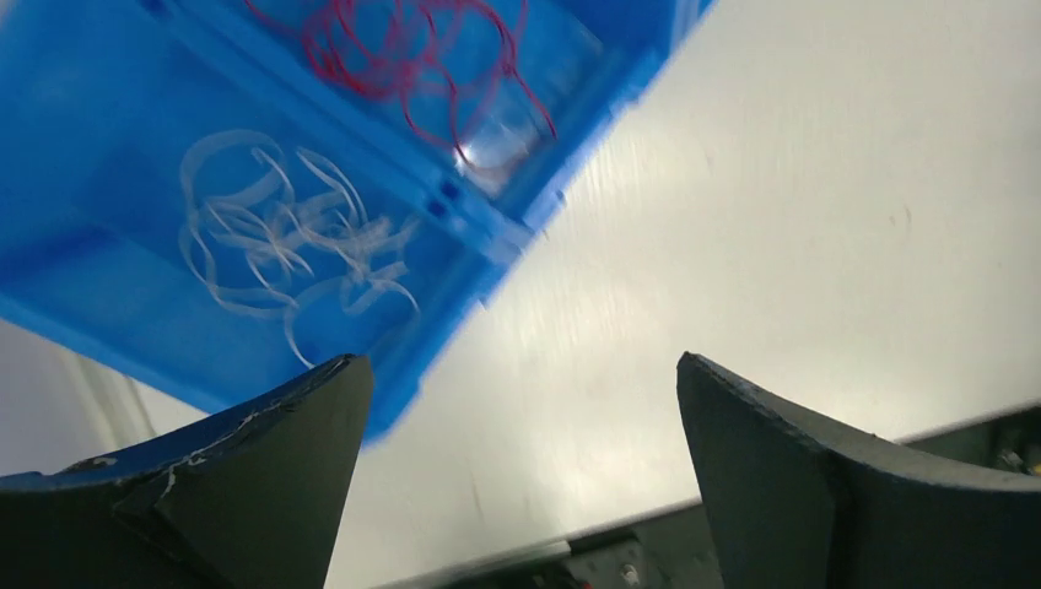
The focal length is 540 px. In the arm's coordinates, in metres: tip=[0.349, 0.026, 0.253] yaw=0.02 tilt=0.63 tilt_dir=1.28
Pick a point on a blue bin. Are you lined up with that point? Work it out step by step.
Blue bin: pixel (150, 82)
Going straight down, the gripper lands at: (454, 238)
Offset right in the image: about -0.166 m
Offset up in the image: about 0.093 m
Image right, in the arm's axes = (cos(yaw), sin(yaw)) = (cos(0.02), sin(0.02)) = (1.000, 0.020)
Image up, in the arm's axes = (-sin(yaw), cos(yaw)) = (-0.020, 1.000)
Move = offset right * image right + offset up * image up = -0.166 * (1.000, 0.020) + 0.093 * (-0.020, 1.000) = (-0.168, 0.090) m
Target = tip + move = (0.349, 0.026) + (-0.168, 0.090) = (0.181, 0.116) m
Distance to move = sqrt((-0.168)^2 + 0.090^2) = 0.191 m
Lined up (within 0.02 m)? 0.191 >= 0.02, so no
